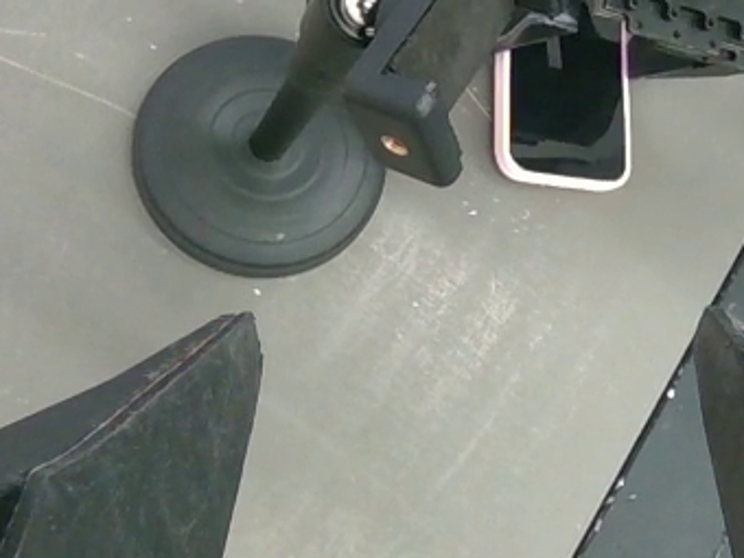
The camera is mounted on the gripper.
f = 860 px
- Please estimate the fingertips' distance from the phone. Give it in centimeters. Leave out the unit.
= 30.2
